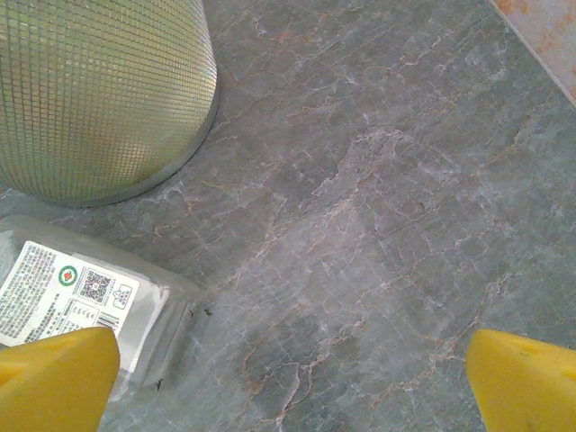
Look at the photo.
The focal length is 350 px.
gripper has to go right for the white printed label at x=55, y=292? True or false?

False

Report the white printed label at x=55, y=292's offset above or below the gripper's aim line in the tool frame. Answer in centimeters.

Go 6.7 cm down.

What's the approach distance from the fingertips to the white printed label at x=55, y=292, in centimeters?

Around 10.5 cm forward.

